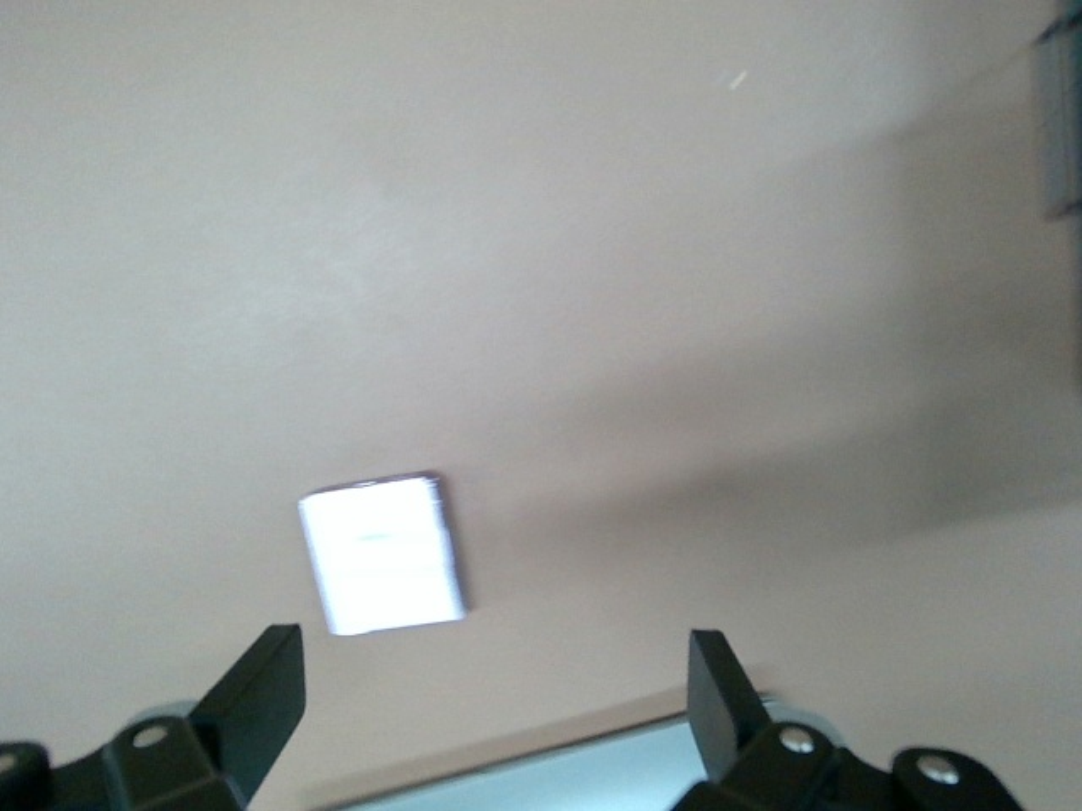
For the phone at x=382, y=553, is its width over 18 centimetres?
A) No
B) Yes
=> A
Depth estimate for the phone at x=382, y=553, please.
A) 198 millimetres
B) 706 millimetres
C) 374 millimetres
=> C
